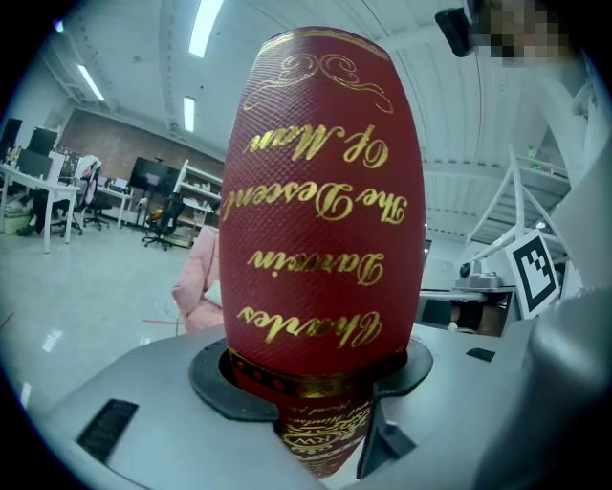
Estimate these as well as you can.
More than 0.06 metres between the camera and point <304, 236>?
No.
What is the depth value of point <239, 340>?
About 0.06 metres.
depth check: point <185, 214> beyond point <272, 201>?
Yes.
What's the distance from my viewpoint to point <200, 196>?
About 3.13 metres.
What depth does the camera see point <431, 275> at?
About 3.89 metres.
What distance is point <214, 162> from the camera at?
About 3.33 metres.
